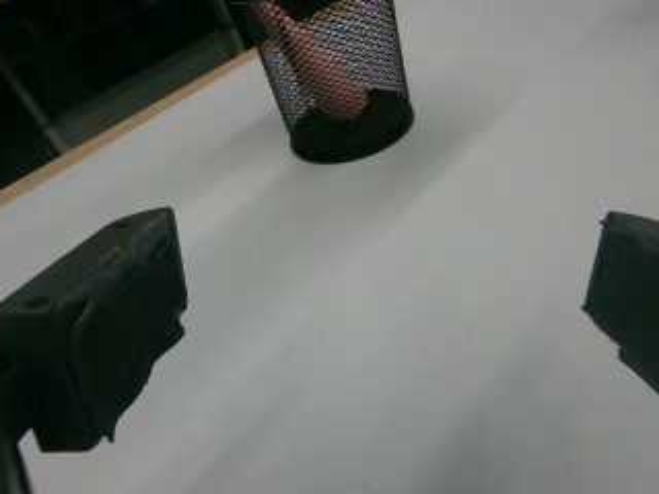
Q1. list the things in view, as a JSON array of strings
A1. ["black mesh holder", "pinkish rounded object", "white table", "two dark gripper fingers"]

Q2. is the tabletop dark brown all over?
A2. No, the tabletop is white.

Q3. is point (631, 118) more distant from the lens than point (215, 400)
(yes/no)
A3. yes

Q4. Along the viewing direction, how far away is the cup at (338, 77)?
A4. roughly 23.8 centimetres

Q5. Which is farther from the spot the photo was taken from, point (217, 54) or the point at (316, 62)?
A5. point (217, 54)

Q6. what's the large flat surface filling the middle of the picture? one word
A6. Table

